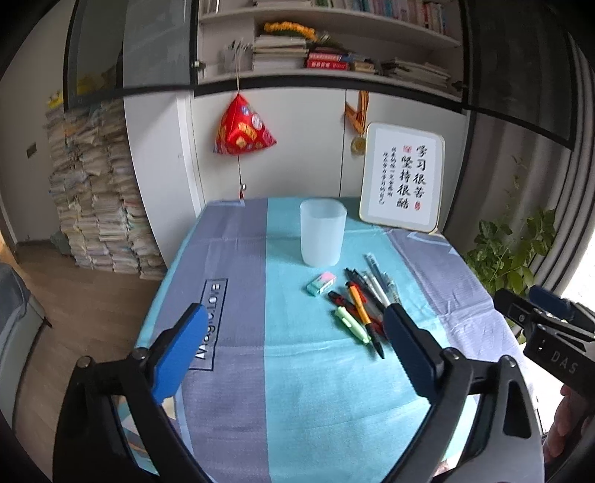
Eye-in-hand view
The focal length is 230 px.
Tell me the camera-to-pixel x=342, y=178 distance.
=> 78.9 centimetres.
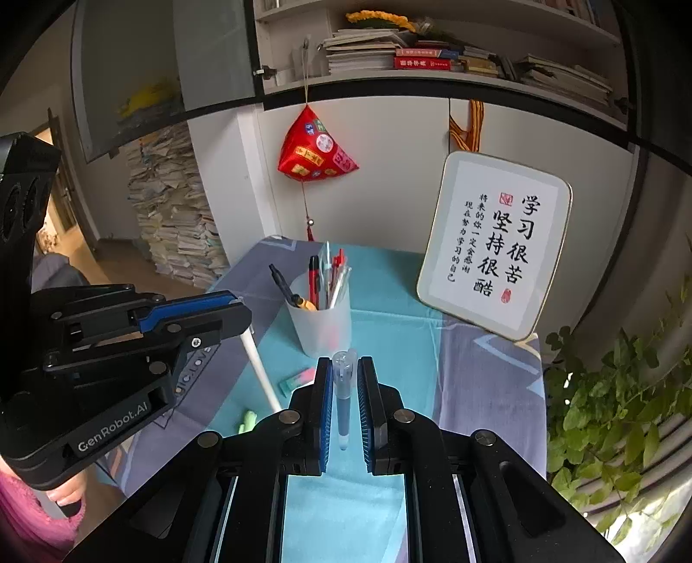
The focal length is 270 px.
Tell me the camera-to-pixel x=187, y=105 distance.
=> 44.5 centimetres.
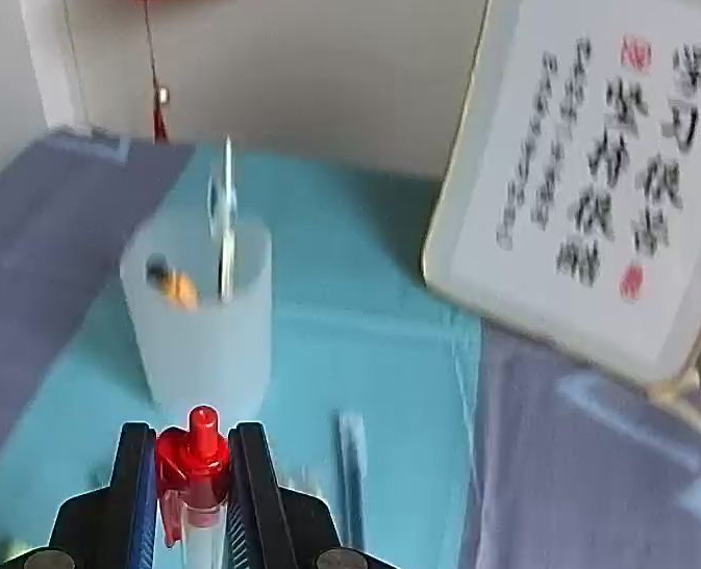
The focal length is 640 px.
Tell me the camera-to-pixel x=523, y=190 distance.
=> 38.5 centimetres.
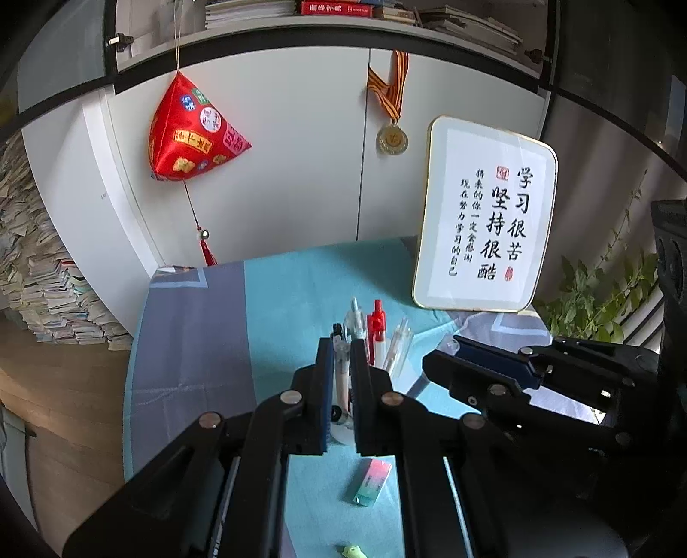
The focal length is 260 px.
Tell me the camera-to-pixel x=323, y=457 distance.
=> 20.6 centimetres.
